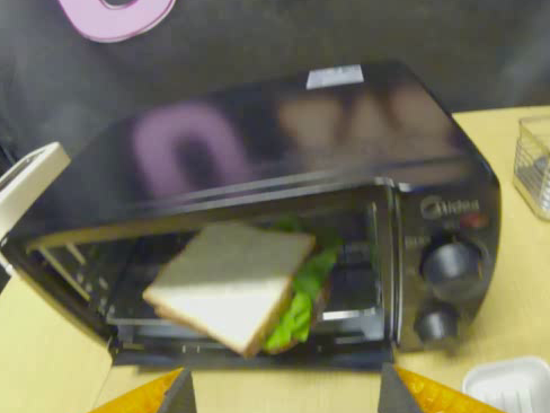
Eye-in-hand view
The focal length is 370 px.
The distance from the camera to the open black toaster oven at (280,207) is 18.0 centimeters.
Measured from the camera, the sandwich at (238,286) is 24.9 centimeters away.
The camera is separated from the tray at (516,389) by 20.9 centimeters.
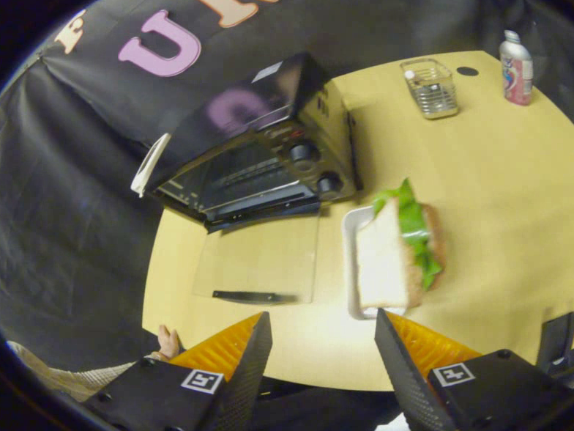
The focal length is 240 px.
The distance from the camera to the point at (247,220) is 43.7 centimeters.
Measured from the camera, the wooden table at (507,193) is 23.2 centimeters away.
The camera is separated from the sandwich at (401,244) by 22.2 centimeters.
